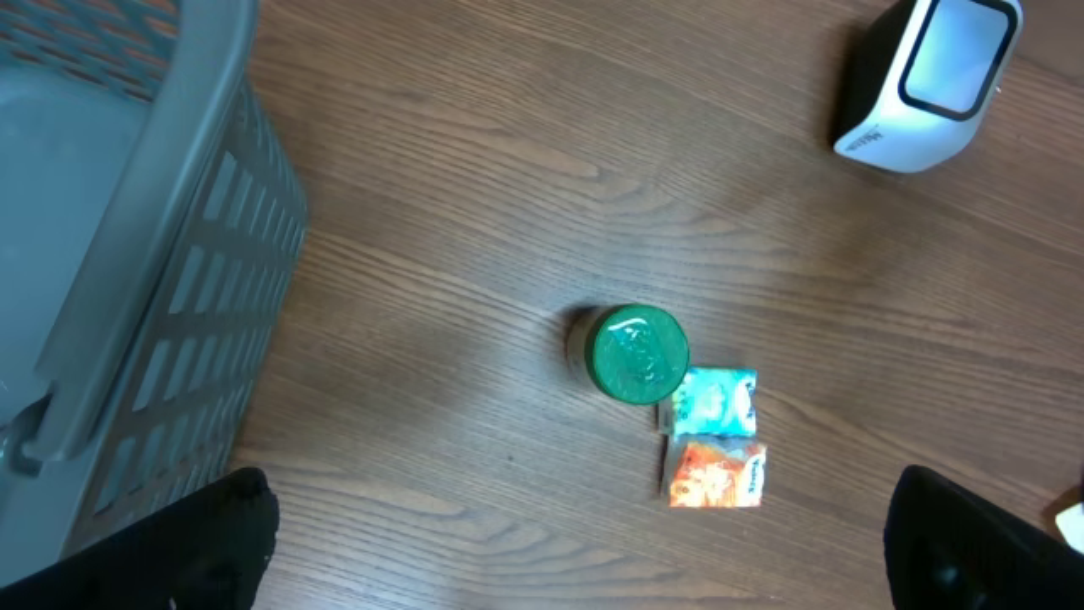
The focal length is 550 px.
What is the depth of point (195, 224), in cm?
18.9
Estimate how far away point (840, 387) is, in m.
0.468
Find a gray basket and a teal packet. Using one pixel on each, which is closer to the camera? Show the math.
Gray basket: at (156, 221), depth ~ 13.3 cm
Teal packet: at (708, 407), depth ~ 41.6 cm
Compare the depths: 13.3 < 41.6
Closer to the camera: gray basket
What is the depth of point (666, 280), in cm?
44.7
